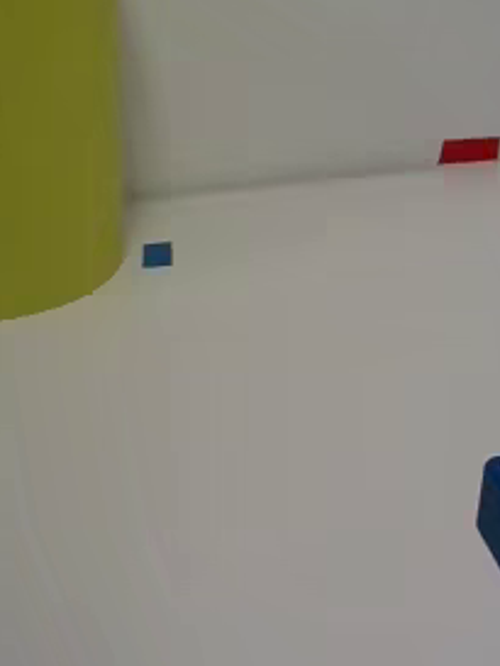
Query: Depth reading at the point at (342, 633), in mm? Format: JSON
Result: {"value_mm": 335}
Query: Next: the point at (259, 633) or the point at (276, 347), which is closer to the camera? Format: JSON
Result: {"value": "point at (259, 633)"}
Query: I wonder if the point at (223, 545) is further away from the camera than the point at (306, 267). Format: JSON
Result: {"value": false}
